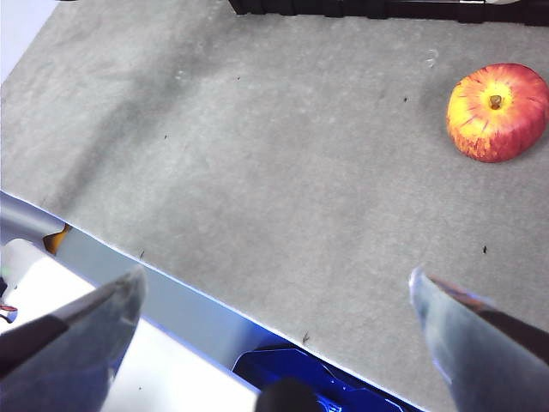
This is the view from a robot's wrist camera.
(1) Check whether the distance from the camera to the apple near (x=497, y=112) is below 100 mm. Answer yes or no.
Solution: No
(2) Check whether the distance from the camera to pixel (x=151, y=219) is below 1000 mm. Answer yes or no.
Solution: Yes
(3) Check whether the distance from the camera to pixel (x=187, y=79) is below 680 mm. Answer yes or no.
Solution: Yes
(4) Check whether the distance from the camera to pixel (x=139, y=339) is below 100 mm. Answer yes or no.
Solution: Yes
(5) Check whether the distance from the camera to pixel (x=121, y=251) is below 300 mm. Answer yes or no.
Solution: No
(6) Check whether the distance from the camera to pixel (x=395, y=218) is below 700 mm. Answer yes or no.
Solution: Yes
